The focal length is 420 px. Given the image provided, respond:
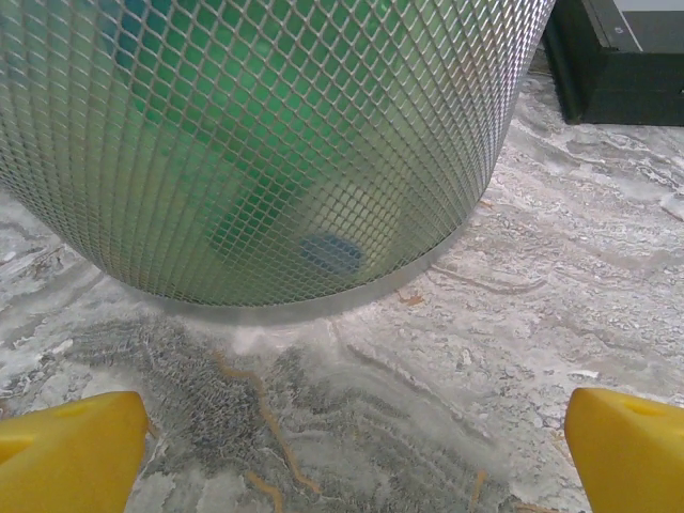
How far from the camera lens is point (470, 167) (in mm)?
138

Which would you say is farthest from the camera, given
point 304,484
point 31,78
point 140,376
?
point 140,376

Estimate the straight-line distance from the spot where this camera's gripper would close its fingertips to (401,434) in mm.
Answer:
54

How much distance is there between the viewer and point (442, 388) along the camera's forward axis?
14.7 cm

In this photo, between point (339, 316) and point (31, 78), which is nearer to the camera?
point (31, 78)

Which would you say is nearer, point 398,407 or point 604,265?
point 398,407

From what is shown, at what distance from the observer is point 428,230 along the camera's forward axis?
0.15m

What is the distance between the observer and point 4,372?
0.520 ft

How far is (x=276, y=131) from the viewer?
0.09m

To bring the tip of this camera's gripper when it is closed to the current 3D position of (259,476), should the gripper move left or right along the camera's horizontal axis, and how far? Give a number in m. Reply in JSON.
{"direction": "left", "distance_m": 0.030}

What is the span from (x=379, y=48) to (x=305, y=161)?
31mm

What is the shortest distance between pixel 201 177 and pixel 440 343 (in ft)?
0.34

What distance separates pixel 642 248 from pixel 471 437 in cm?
11.3

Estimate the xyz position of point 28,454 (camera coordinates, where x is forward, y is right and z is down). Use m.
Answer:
(0.064, -0.049, 0.031)

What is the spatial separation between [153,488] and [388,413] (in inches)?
3.13

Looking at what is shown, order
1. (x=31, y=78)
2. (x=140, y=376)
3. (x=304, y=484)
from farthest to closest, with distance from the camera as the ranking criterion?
1. (x=140, y=376)
2. (x=304, y=484)
3. (x=31, y=78)

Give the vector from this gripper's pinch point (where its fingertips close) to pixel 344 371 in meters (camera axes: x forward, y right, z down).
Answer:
(0.059, -0.002, 0.006)

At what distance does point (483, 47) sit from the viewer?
0.10m

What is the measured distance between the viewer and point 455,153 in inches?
4.89

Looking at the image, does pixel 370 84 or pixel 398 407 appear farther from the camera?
pixel 398 407

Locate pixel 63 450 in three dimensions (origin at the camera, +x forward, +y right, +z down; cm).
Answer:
(6.9, -4.7, 3.2)

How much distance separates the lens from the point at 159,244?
12.1 cm

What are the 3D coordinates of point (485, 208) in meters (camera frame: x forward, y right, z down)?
(0.194, 0.064, -0.022)

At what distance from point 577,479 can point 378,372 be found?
70 mm

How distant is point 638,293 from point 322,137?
145 millimetres

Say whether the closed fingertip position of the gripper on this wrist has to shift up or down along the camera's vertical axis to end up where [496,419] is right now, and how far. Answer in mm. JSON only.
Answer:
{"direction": "down", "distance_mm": 19}

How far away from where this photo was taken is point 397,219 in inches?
5.30
